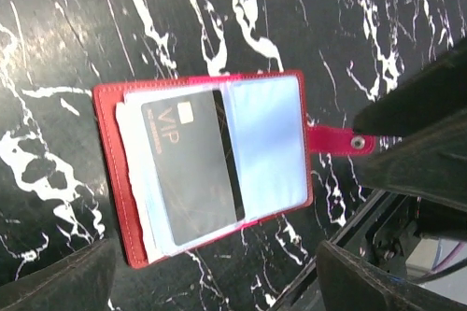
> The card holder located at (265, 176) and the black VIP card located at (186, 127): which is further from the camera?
the card holder
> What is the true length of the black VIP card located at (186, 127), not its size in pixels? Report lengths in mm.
about 84 millimeters
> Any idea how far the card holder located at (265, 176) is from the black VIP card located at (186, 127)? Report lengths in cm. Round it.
about 7 centimeters
